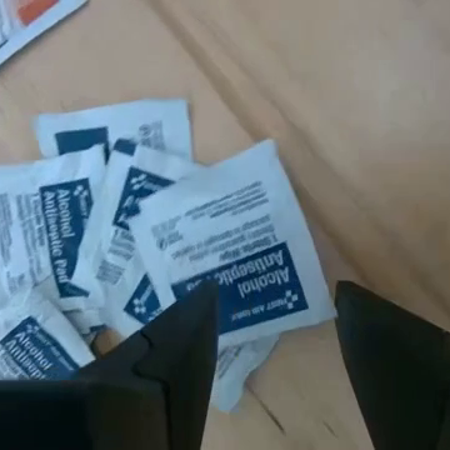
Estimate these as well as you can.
Q1. Suppose I flip the picture like a mirror. Where does the wipe packet at 218,226 land relative to the white alcohol packet at 148,120: right or left? Format: JSON
A1. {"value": "left"}

Q2. If the printed label at 261,295 were in the middle of the frame, which direction, left or right, would the camera turn to put the white alcohol packet at 148,120 there instead? Format: JSON
A2. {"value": "left"}

